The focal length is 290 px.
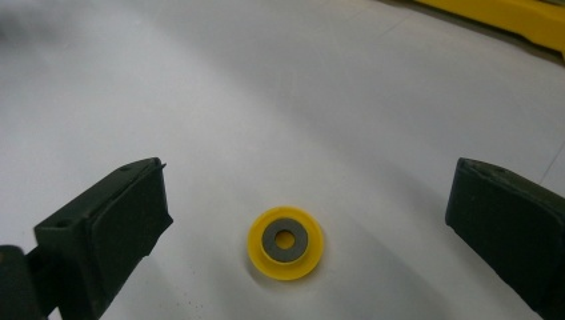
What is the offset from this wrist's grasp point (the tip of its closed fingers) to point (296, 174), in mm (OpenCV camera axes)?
(-2, -2, 25)

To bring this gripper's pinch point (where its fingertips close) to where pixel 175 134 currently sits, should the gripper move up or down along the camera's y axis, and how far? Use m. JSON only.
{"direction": "up", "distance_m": 0.023}

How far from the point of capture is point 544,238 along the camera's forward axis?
0.211ft

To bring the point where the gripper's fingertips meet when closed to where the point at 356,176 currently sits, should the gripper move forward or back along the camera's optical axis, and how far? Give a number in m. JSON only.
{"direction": "forward", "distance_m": 0.023}

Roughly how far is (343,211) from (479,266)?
0.055 m

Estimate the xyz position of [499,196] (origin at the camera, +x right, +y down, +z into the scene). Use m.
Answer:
(0.056, 0.009, 0.074)

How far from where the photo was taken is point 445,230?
11.9cm

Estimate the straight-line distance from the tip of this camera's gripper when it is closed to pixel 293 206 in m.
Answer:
0.020

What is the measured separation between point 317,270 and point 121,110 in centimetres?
14.1

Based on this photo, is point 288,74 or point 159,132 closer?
point 159,132

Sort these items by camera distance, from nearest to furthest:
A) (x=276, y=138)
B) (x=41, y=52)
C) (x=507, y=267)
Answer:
1. (x=507, y=267)
2. (x=276, y=138)
3. (x=41, y=52)

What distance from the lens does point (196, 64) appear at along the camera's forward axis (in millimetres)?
191

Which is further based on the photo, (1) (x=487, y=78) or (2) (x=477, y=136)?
(1) (x=487, y=78)

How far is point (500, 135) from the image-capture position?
146 millimetres

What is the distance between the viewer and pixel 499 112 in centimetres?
15.5

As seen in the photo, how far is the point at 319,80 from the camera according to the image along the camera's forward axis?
177 mm

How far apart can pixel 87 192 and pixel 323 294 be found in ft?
0.274

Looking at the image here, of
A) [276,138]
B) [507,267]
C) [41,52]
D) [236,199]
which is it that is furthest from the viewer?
[41,52]

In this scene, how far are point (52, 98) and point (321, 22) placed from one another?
18.8cm

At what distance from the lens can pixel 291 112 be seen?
162 millimetres

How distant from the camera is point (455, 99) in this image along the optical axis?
162 mm

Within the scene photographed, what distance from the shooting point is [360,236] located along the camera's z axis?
0.119 m

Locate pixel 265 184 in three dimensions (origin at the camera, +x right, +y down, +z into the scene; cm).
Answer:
(-0.7, 1.1, 13.5)

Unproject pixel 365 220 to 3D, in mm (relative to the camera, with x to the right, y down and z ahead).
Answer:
(36, 25, 123)

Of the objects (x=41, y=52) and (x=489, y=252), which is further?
(x=41, y=52)

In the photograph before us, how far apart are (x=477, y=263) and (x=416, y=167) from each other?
47 mm

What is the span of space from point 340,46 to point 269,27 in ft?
0.183
